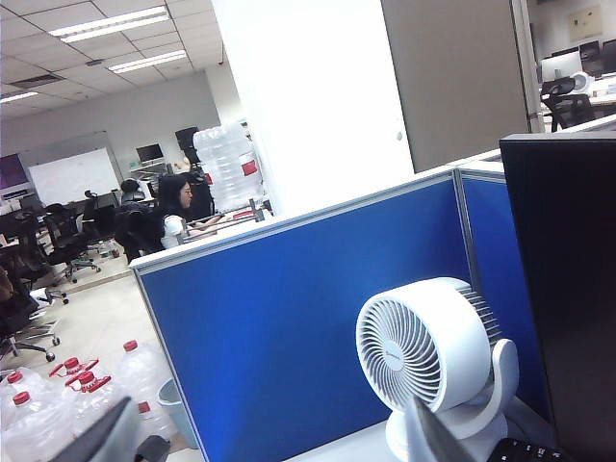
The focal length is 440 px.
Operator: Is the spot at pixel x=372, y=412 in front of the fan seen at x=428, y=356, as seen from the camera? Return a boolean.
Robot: False
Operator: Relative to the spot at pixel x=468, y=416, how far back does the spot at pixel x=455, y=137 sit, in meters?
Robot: 1.17
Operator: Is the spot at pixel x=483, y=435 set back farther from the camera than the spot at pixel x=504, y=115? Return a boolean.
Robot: False
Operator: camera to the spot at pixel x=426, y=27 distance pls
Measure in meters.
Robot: 1.74
